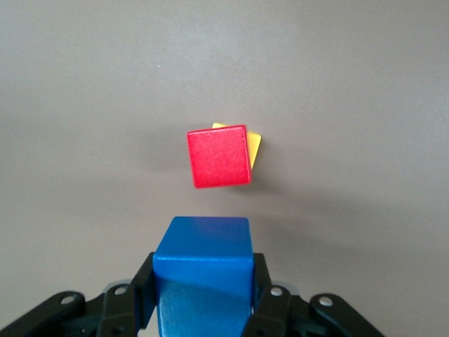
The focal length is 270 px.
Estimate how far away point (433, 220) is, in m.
0.315
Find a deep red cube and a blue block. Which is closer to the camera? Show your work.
Deep red cube: at (219, 154), depth ≈ 22.8 cm
Blue block: at (203, 261), depth ≈ 13.2 cm
Compare the depths: 13.2 < 22.8
Closer: blue block
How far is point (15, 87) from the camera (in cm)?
33.6
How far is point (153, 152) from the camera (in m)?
0.333
